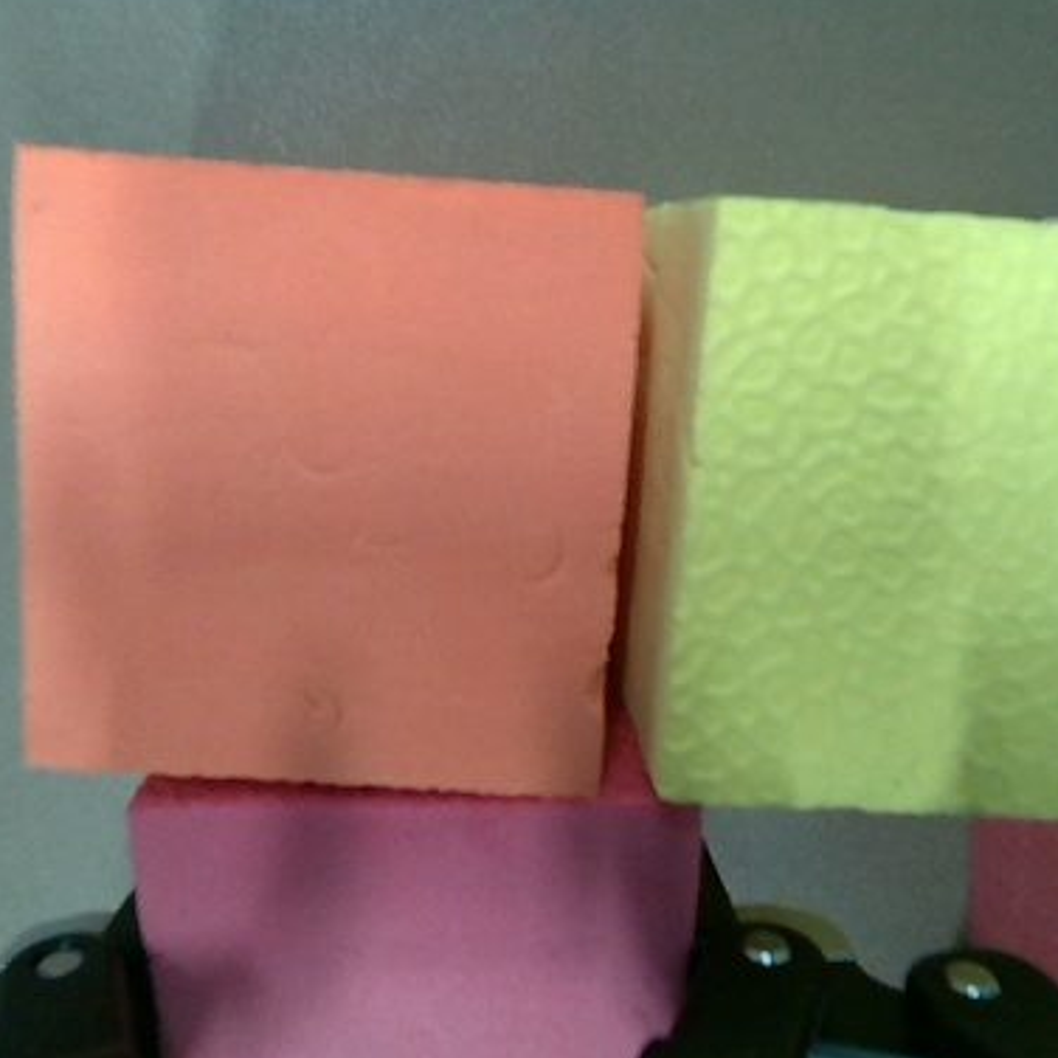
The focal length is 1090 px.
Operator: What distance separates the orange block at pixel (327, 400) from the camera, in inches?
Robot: 3.9 in.
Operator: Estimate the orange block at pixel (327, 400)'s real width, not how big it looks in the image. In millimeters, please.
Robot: 54 mm.
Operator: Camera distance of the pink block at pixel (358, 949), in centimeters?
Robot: 11.0 cm.
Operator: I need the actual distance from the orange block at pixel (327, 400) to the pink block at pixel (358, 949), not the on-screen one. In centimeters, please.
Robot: 5.6 cm.
